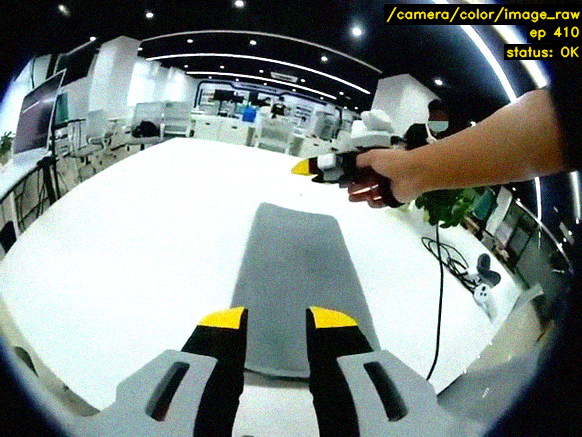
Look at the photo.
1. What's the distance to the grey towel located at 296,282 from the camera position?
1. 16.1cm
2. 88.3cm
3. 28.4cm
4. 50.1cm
3
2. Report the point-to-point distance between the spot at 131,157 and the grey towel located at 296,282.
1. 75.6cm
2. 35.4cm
1
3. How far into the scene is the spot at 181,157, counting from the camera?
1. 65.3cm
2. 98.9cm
1
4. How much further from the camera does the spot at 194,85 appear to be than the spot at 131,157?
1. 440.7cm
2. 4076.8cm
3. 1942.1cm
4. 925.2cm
1
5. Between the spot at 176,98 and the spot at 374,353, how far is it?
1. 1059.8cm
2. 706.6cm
2
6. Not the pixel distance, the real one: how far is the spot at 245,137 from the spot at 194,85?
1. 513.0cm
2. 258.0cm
1
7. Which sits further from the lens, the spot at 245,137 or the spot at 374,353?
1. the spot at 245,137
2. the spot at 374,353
1
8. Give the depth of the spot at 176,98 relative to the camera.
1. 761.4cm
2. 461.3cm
2
